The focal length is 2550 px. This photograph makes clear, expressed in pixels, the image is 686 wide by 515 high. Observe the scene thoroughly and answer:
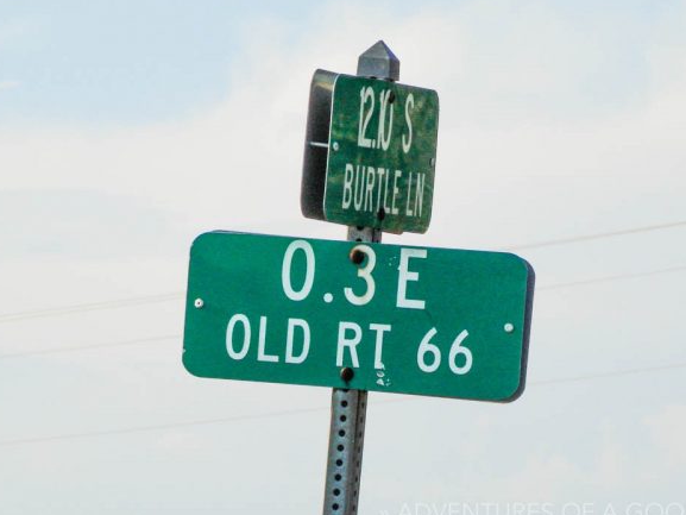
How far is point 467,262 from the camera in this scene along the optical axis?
6.42 meters

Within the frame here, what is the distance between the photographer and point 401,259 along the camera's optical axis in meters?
6.45

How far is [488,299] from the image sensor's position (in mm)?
6397

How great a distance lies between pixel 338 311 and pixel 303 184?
47cm

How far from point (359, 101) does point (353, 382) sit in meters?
0.75

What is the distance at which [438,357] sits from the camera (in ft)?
21.0

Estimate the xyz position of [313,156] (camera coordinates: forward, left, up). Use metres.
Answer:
(6.80, 0.08, 0.27)

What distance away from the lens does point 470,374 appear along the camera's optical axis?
20.9 feet

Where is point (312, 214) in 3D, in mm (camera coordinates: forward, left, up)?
(6805, 83, 114)

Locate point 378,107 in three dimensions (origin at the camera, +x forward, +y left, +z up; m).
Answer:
(6.67, -0.09, 0.39)

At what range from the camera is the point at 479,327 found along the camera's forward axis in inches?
251

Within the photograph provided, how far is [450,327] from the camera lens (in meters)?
6.42

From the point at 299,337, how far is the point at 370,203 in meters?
0.41

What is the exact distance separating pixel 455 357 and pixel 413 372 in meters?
0.11

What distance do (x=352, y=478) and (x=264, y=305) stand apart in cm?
52

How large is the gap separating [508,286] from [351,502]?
67cm

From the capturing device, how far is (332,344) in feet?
21.2

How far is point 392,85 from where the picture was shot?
6728mm
